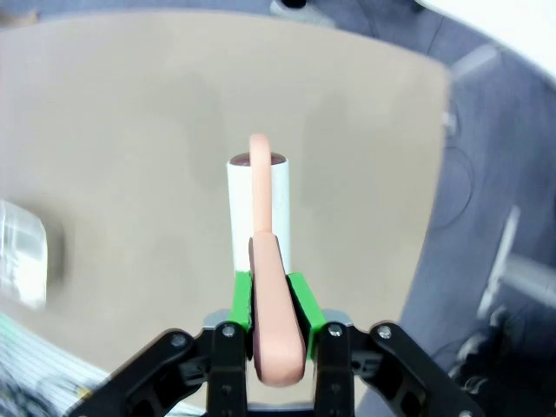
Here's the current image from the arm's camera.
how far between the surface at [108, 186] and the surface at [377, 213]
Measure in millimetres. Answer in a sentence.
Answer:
The distance from the surface at [108, 186] to the surface at [377, 213] is 377 mm.
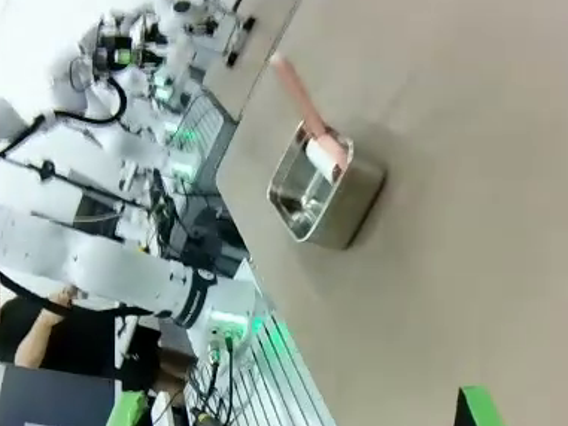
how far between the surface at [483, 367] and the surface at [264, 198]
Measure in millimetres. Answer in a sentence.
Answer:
The distance from the surface at [483, 367] to the surface at [264, 198] is 575 mm.
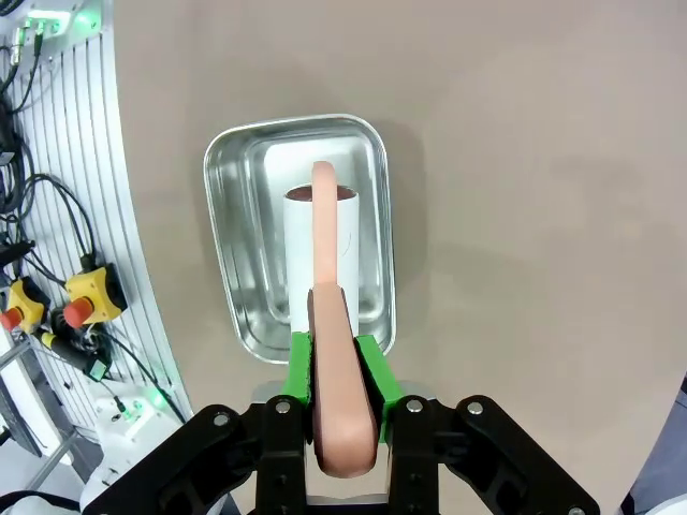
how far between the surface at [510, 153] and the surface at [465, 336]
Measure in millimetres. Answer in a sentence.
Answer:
The distance from the surface at [510, 153] to the surface at [465, 336] is 164 mm.
